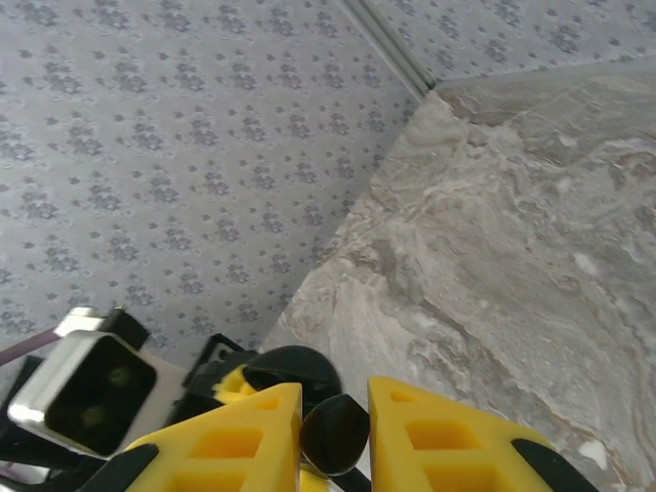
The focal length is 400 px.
### How far away from the viewer does point x=137, y=30 sit?
A) 59 centimetres
B) 86 centimetres
C) 27 centimetres
D) 40 centimetres
A

### Do you think point x=333, y=204 or point x=420, y=246 is closer to the camera?
A) point x=420, y=246
B) point x=333, y=204
A

### So how far away from us is point x=604, y=358 in this picture?
A) 36 centimetres
B) 61 centimetres
A

